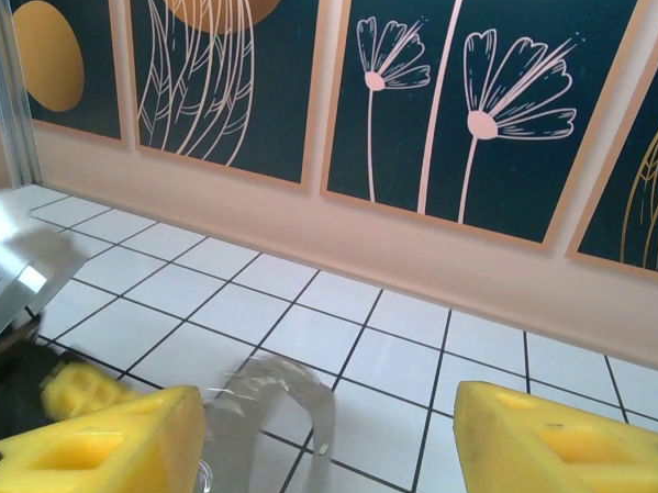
Please identify which of pixel column 345, row 141 and pixel column 67, row 245 is nearest the camera. Format: JSON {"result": "pixel column 67, row 245"}
How far is pixel column 269, row 366 from where the picture was taken? [centimeters] Format: JSON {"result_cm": 47.1}
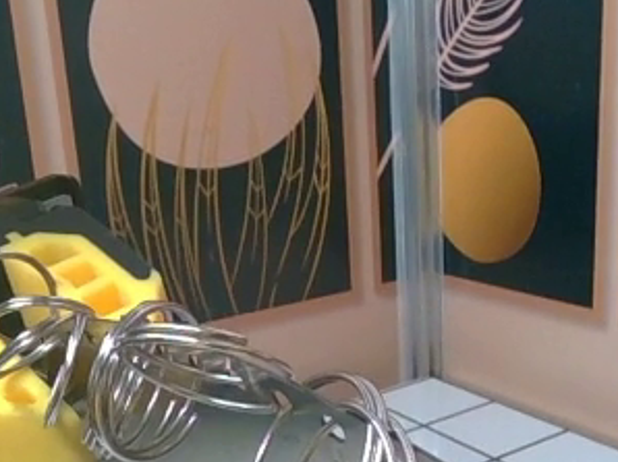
Please identify which of pixel column 602, row 61 and pixel column 9, row 334 is nearest the camera. Format: JSON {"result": "pixel column 9, row 334"}
How far is pixel column 266, row 158 from where the picture was taken? [centimeters] Format: JSON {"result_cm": 89.3}
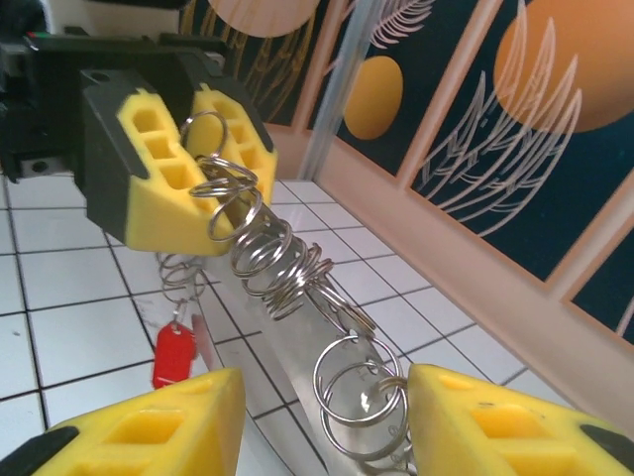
Please identify which of pixel column 243, row 168 and pixel column 495, row 311 is nearest the camera. Format: JSON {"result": "pixel column 243, row 168"}
How far is pixel column 556, row 186 from where the picture was taken? [centimeters] Format: JSON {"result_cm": 59.5}
